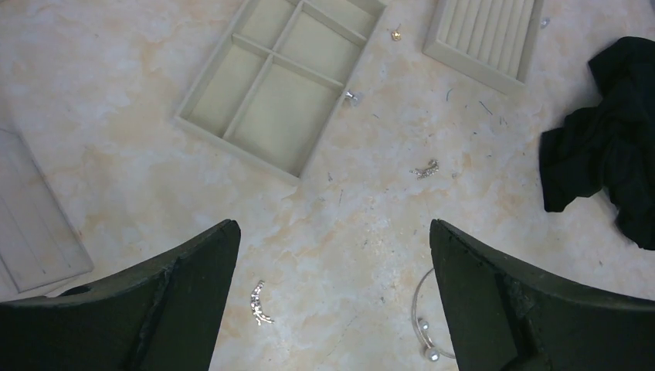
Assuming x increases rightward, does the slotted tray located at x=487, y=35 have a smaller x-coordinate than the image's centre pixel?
no
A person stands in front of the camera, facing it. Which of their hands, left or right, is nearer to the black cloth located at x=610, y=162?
left
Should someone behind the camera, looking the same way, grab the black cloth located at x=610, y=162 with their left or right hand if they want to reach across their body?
left
